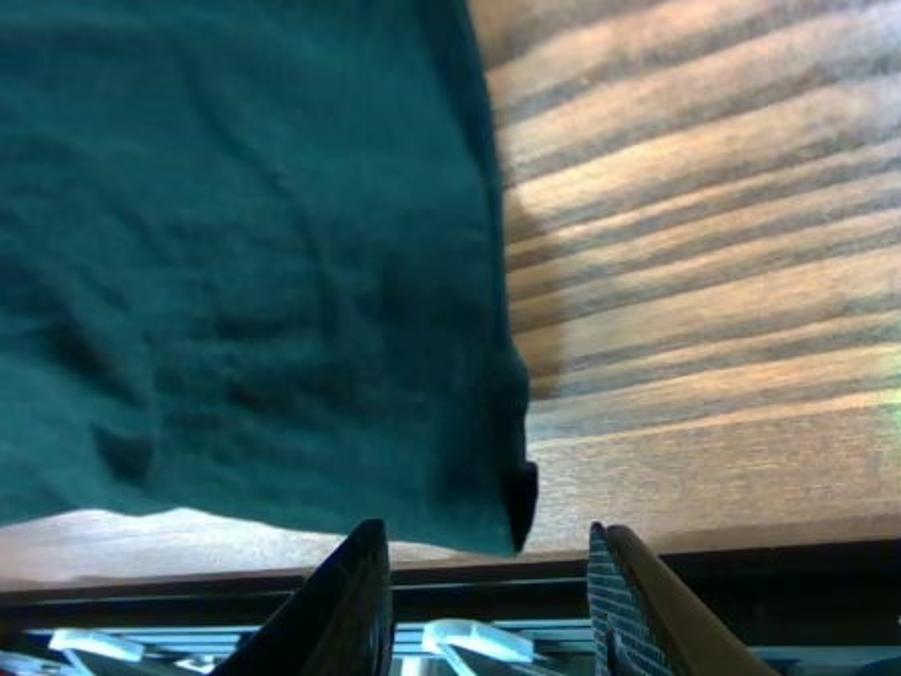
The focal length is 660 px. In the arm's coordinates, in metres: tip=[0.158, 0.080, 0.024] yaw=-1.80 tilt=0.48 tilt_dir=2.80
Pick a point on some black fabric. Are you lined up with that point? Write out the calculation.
Black fabric: at (186, 284)
Going straight down, the gripper lands at: (517, 344)
Gap right in the image ≈ -0.058 m
Gap up in the image ≈ 0.009 m
Image right, in the arm's axes = (cos(yaw), sin(yaw)) = (cos(-1.80), sin(-1.80)) = (-0.227, -0.974)
Image up, in the arm's axes = (-sin(yaw), cos(yaw)) = (0.974, -0.227)
Move = gap right × image right + gap up × image up = -0.058 × (-0.227, -0.974) + 0.009 × (0.974, -0.227) = (0.022, 0.054) m
Goal = tip + move = (0.158, 0.080) + (0.022, 0.054) = (0.180, 0.134) m
Distance to move = √(0.022² + 0.054²) = 0.058 m
Lined up (within 0.02 m)? 0.058 ≥ 0.02, so no
